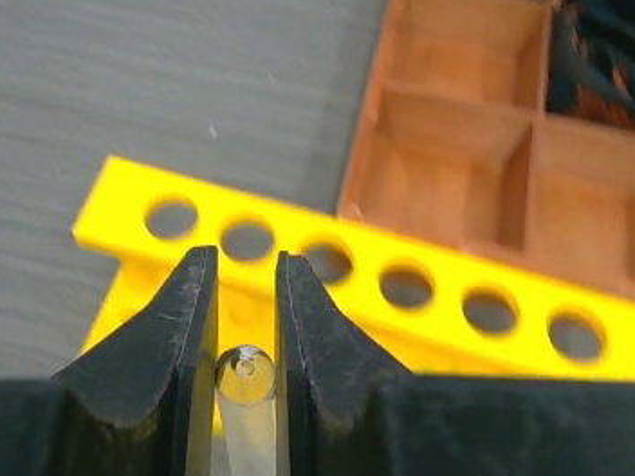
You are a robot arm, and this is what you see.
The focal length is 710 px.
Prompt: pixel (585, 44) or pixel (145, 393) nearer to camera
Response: pixel (145, 393)

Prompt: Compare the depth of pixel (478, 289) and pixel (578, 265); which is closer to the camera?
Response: pixel (478, 289)

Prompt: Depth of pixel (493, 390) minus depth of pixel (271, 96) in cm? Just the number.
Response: -38.6

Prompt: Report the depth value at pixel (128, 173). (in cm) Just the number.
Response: 28.3

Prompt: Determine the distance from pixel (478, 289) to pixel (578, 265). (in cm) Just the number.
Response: 13.1

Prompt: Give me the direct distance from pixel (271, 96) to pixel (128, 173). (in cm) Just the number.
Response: 15.9

